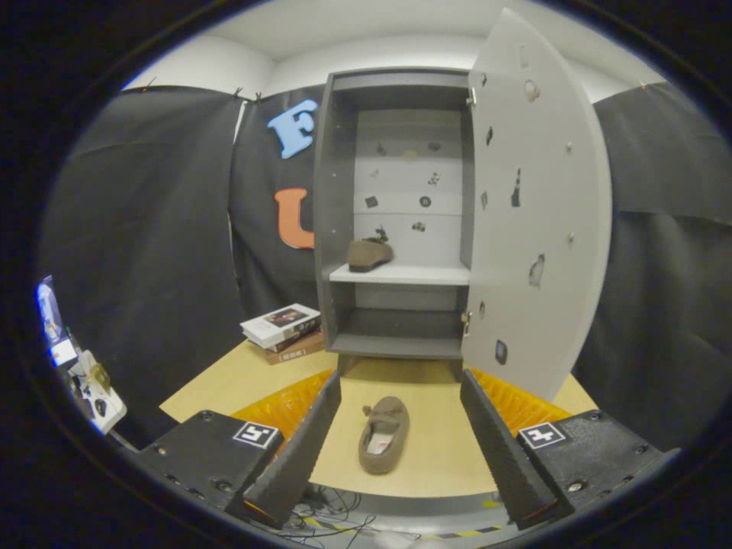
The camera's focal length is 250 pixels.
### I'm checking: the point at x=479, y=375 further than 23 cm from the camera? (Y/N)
N

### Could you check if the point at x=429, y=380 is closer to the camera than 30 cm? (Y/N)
N

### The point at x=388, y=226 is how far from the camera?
Estimated at 76.5 cm.

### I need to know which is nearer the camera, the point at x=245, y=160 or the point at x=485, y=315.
The point at x=485, y=315 is nearer the lens.

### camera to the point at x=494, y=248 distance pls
About 38.0 cm from the camera.

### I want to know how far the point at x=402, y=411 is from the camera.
The point at x=402, y=411 sits about 42.0 cm away.

